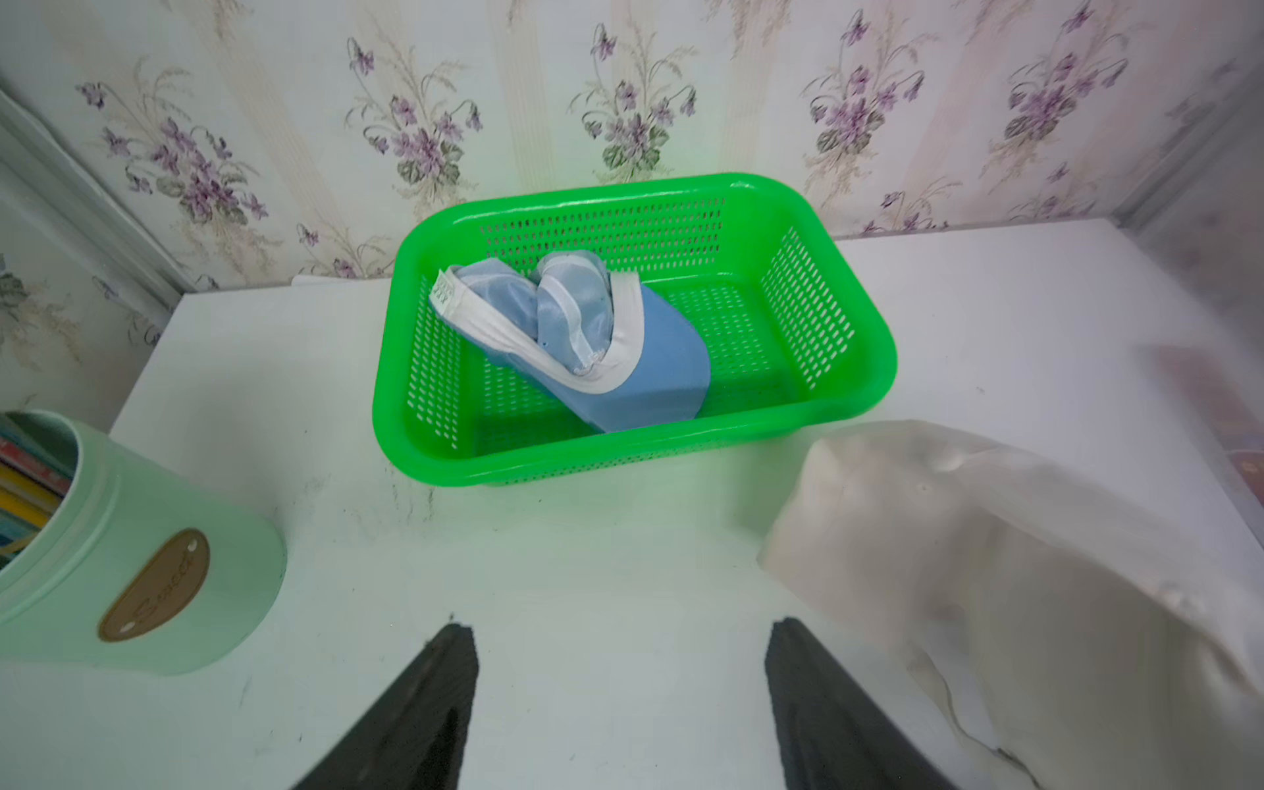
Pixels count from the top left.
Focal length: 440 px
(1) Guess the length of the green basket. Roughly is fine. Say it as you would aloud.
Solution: three hundred seventy-four millimetres
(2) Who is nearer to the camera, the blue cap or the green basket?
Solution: the green basket
